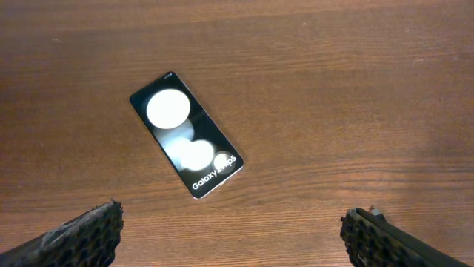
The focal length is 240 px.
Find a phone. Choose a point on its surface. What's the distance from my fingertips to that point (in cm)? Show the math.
Where the fingertips would meet: pixel (234, 219), depth ≈ 9.5 cm
Phone: pixel (206, 160), depth ≈ 28.5 cm
Forward = object depth − fingertip depth = 28.5 − 9.5 = 19.0 cm
Right of the fingertips ≈ -3.6 cm
Down from the fingertips ≈ -0.3 cm
Straight-line distance = √(forward² + right² + down²) = √(19.0² + (-3.6)² + (-0.3)²) = 19.3 cm
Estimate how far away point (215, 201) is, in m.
0.275
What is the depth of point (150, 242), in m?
0.262
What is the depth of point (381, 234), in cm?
7.6
